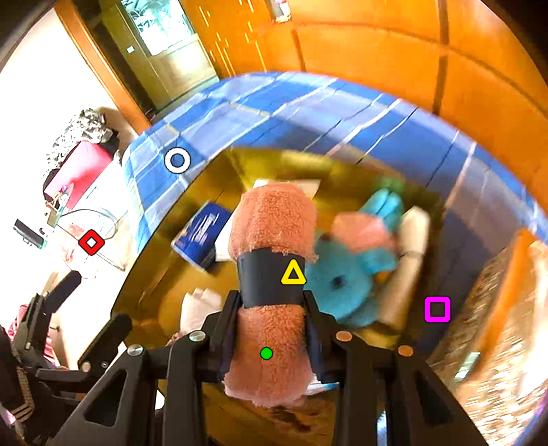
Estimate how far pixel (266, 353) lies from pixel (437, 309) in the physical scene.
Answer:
About 17.5 cm.
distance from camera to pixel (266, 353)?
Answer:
About 8.1 cm.
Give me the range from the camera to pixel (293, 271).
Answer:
About 10.2 cm.
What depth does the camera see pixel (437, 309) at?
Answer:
About 14.4 cm.
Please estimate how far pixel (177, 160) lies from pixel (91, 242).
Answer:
About 98.2 cm.
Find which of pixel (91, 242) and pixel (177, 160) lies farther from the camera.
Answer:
Pixel (91, 242).
